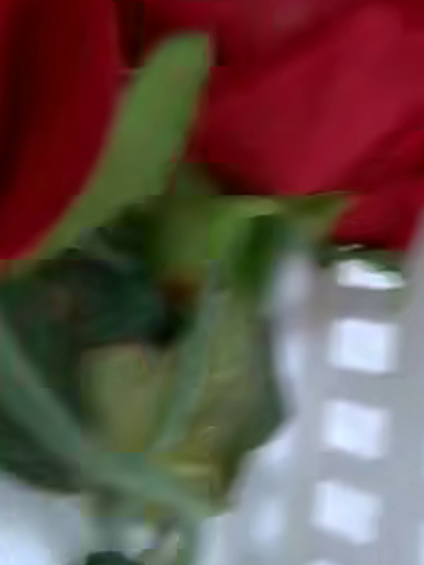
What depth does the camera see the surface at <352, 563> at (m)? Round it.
roughly 0.24 m
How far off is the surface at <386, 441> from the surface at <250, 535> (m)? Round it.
roughly 0.05 m
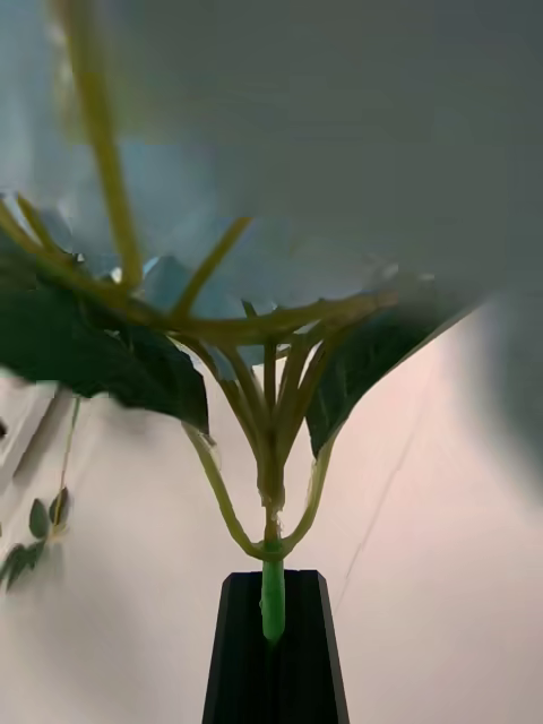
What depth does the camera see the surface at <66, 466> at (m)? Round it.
roughly 0.57 m
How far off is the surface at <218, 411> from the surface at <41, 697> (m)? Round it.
roughly 0.36 m
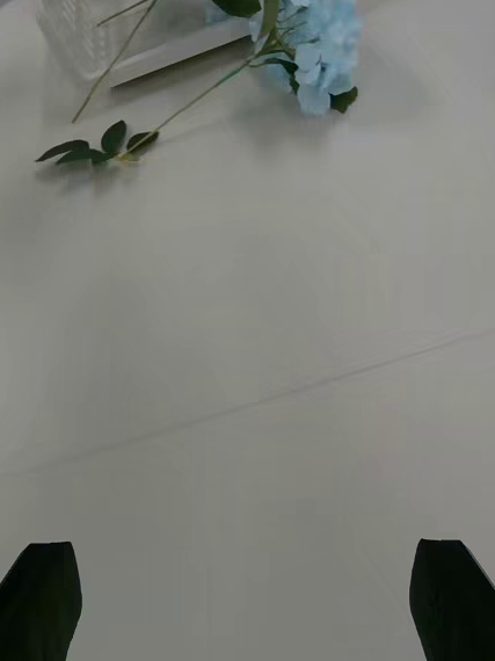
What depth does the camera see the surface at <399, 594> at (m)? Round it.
roughly 0.28 m
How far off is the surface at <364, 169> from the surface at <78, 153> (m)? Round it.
roughly 0.34 m
